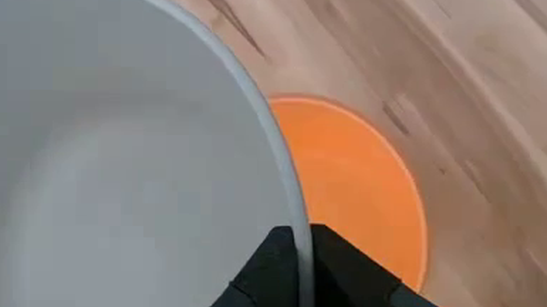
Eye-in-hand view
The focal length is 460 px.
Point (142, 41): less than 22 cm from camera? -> Yes.
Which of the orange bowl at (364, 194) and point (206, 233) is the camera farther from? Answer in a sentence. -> My answer is the orange bowl at (364, 194).
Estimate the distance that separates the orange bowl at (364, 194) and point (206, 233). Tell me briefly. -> About 19.5 cm apart.
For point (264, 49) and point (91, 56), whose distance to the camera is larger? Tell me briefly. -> Point (264, 49).
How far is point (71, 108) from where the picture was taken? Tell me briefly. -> 14.8 cm or so.
